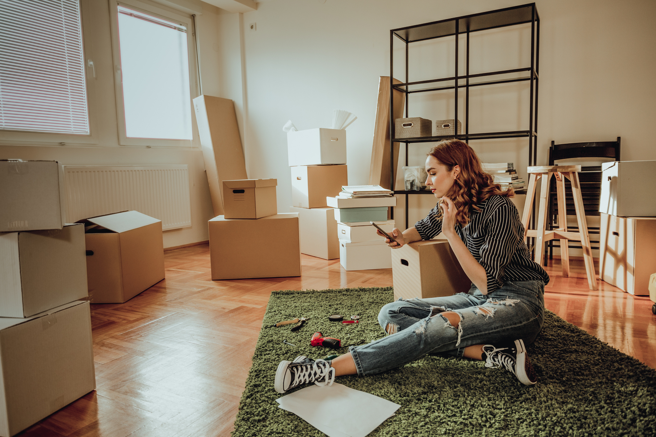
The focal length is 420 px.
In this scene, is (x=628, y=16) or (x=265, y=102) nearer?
(x=628, y=16)

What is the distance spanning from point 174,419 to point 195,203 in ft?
10.8

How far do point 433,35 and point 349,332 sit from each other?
106 inches

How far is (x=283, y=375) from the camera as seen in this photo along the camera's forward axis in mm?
1275

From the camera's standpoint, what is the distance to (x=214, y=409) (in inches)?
49.6

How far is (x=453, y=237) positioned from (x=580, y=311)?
1012mm

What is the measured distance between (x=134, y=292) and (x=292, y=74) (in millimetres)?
2706

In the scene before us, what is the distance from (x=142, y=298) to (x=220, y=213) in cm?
177

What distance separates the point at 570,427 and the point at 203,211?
3.90 meters

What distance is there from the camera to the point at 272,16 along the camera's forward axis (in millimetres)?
4309

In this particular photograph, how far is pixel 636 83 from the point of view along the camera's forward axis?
2.88 meters

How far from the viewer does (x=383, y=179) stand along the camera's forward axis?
3607 millimetres

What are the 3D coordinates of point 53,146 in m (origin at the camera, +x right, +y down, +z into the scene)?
(-2.05, -0.54, 3.18)

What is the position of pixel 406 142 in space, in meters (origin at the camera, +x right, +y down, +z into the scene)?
(0.63, -0.62, 3.43)

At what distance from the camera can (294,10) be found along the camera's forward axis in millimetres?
4176

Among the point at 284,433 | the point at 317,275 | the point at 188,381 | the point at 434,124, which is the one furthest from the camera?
the point at 434,124

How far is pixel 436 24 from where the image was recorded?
3189mm

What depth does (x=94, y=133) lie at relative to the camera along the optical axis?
3.44m

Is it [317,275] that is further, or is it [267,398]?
[317,275]

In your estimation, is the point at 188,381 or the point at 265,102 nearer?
the point at 188,381

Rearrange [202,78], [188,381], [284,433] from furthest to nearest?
[202,78]
[188,381]
[284,433]

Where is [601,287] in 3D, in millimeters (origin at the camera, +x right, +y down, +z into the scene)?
(1568, 394, 2430)

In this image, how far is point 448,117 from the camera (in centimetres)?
349
